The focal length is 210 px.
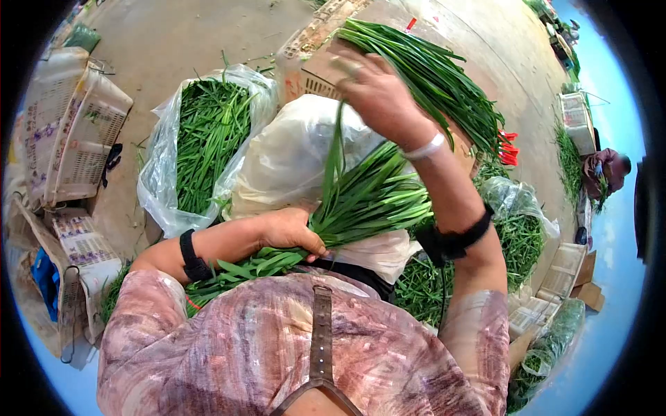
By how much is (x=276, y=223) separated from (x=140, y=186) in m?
0.452

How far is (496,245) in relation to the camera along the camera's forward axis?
19.7cm

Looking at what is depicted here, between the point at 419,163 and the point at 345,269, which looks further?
the point at 345,269

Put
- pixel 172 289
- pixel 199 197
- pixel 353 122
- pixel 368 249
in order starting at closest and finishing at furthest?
pixel 172 289, pixel 353 122, pixel 368 249, pixel 199 197

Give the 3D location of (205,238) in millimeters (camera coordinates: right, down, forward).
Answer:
(-165, 39, 253)

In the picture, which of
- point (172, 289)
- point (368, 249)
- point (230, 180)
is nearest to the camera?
point (172, 289)

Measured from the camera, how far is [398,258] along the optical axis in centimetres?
38.0

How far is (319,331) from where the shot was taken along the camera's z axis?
18.1cm

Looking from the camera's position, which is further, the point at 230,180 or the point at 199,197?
the point at 199,197

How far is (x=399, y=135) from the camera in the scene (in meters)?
0.225

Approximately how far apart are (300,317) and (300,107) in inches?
12.27

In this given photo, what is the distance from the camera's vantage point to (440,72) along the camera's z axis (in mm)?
358

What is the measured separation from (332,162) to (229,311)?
0.219 m

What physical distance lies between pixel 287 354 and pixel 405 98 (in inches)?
11.93

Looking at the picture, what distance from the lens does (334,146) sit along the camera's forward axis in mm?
275

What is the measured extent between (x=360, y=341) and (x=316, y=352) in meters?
0.049

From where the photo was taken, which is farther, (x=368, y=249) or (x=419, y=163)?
(x=368, y=249)

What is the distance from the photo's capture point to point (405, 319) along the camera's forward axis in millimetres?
215

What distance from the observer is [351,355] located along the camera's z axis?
170 millimetres

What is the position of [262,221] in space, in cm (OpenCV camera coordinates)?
(-8.6, 1.5, 27.3)

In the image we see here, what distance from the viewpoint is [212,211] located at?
0.450 m

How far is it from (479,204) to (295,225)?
0.770ft

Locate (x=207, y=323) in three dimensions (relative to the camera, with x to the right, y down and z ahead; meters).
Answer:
(-0.105, 0.100, 0.146)
